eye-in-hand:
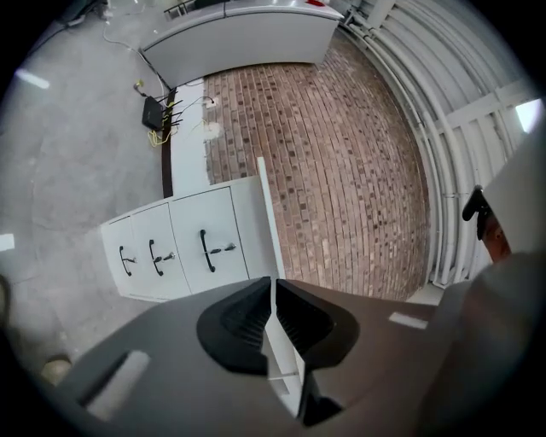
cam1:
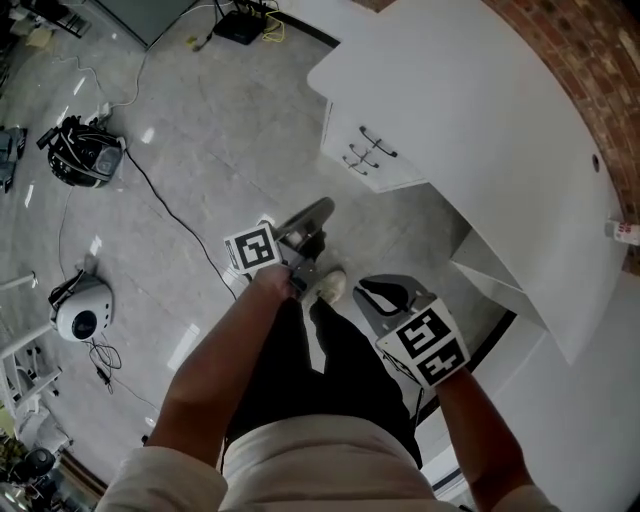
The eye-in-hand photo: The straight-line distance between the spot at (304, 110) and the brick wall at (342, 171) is 58.5 cm.
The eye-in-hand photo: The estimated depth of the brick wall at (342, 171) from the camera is 88.2 cm.
